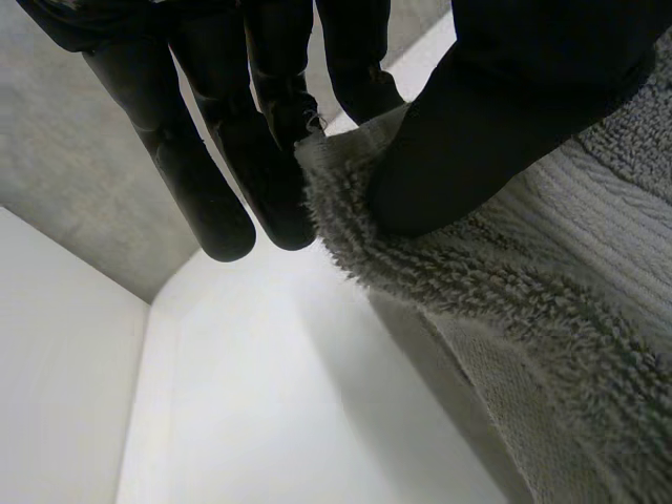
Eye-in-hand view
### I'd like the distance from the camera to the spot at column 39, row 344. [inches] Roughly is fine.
The camera is 16 in from the spot at column 39, row 344.

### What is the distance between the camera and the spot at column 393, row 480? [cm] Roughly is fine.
Maybe 20 cm.

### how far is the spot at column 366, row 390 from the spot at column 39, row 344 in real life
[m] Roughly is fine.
Estimated: 0.34 m.

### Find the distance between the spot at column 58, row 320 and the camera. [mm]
Around 436 mm.

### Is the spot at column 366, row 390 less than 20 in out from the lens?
Yes.

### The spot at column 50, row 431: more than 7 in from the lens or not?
Yes.

